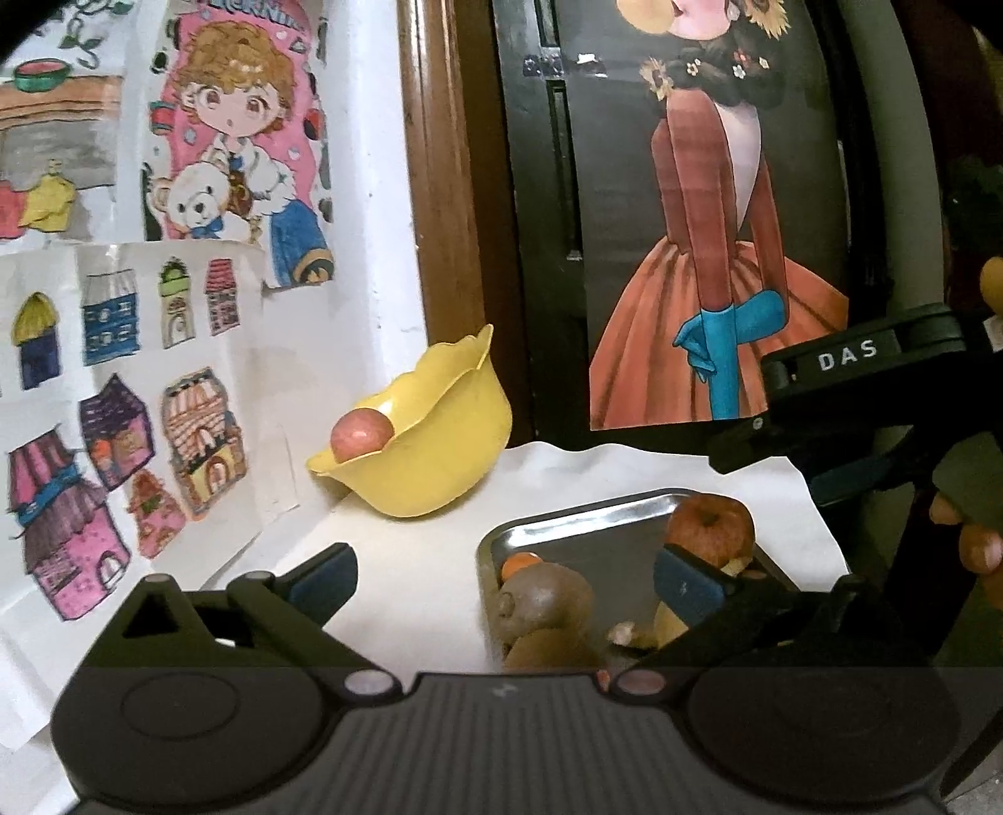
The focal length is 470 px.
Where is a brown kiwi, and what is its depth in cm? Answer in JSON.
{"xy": [545, 595], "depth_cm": 24.7}
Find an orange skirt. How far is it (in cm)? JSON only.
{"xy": [642, 380], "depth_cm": 81.2}
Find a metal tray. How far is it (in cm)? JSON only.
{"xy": [611, 541], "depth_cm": 36.9}
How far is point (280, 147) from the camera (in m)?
0.36
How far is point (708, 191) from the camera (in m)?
0.69
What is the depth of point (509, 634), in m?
0.24
